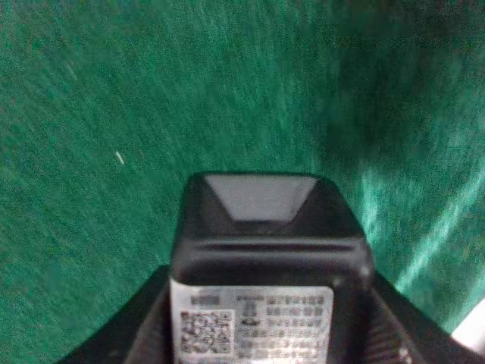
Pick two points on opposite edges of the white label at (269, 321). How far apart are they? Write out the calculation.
True span ≈ 3.2 cm
Opposite edges: (172, 321), (330, 321)
Apparent span = 330 - 172 = 158 px
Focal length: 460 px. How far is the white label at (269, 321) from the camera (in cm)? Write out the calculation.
Distance = focal length * true span / apparent span = 460 * 3.2 / 158 = 9.3 cm
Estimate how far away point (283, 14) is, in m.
0.213
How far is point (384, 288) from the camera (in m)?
0.097
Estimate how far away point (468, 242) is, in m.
0.257
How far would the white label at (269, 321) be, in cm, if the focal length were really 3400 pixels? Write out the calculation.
Distance = focal length * true span / apparent span = 3400 * 3.2 / 158 = 68.9 cm
